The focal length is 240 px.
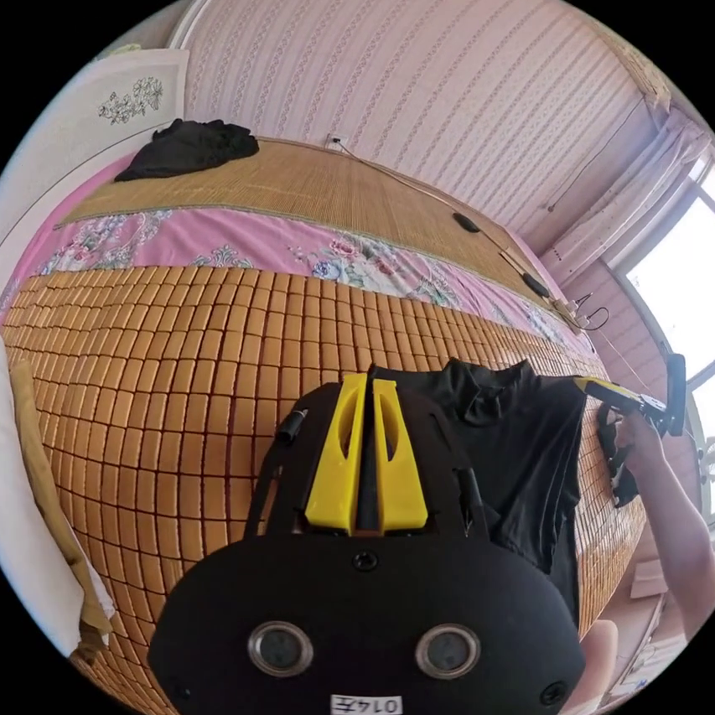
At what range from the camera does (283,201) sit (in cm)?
50.1

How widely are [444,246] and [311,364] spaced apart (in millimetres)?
598

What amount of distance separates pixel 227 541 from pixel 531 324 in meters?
0.842

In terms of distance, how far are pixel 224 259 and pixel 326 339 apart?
227 millimetres

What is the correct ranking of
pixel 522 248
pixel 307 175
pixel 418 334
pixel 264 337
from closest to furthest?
pixel 264 337, pixel 418 334, pixel 307 175, pixel 522 248

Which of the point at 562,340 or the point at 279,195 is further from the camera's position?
the point at 562,340

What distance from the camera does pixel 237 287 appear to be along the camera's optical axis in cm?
31.6

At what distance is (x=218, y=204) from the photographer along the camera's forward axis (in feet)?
1.387

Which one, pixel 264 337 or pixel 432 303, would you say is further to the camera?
pixel 432 303

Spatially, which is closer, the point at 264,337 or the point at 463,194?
the point at 264,337

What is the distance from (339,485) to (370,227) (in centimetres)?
61.6

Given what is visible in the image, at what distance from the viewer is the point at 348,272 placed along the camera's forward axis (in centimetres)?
42.1

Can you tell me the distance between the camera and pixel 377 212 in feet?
2.060

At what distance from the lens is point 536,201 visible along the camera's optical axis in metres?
1.155

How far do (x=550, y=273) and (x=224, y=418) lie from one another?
2.089m

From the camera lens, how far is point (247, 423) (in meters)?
0.225

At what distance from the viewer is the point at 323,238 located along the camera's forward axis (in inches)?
18.03

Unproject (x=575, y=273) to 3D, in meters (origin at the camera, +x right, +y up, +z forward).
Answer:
(1.585, 0.660, 1.208)

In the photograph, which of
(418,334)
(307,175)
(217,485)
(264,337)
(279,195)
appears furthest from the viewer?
(307,175)

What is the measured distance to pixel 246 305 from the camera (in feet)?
0.991

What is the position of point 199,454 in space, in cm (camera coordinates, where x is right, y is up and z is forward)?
(-15.9, -9.2, 19.1)

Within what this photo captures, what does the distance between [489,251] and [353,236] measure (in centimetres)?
65.5

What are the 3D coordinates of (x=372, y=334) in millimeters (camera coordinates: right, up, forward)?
(22, 35, 353)
